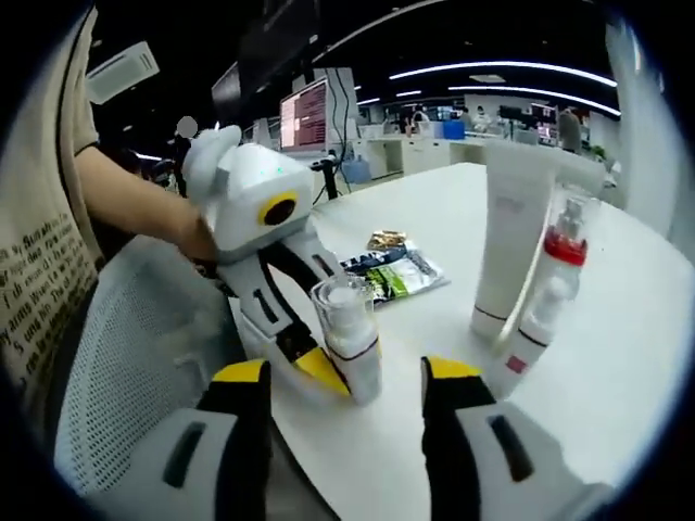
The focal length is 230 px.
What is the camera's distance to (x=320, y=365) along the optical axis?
0.471 feet

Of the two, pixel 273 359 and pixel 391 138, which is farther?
pixel 391 138

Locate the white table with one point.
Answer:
[608,325]

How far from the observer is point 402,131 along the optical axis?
3.25 meters

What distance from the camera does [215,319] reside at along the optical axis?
274mm

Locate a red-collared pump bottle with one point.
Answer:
(556, 269)

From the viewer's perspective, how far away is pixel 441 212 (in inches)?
18.83

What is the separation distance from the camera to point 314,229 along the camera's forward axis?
0.19 meters

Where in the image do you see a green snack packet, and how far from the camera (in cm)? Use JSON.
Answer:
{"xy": [393, 275], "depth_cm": 31.1}

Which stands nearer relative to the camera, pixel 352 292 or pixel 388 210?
pixel 352 292

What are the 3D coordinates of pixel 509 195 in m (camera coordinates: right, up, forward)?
(0.120, 0.046, 0.131)

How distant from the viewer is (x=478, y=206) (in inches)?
18.81

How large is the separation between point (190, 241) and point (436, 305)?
262mm

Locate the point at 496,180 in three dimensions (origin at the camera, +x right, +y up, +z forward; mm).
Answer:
(112, 58, 135)

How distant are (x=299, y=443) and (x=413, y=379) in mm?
115

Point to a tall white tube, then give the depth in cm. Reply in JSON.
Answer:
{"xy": [510, 241], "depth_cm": 14.3}

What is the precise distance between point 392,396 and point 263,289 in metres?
0.14

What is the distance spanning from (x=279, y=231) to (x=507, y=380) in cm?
20.7

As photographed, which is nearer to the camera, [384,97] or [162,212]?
[162,212]

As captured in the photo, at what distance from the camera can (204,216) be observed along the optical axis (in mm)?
125

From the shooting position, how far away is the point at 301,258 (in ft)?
0.57
